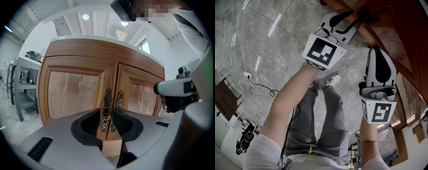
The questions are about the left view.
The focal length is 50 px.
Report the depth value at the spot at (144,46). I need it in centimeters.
around 303.1 centimeters

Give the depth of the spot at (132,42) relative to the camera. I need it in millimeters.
around 3803 millimeters

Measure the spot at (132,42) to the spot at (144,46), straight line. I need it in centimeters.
around 138.8 centimeters

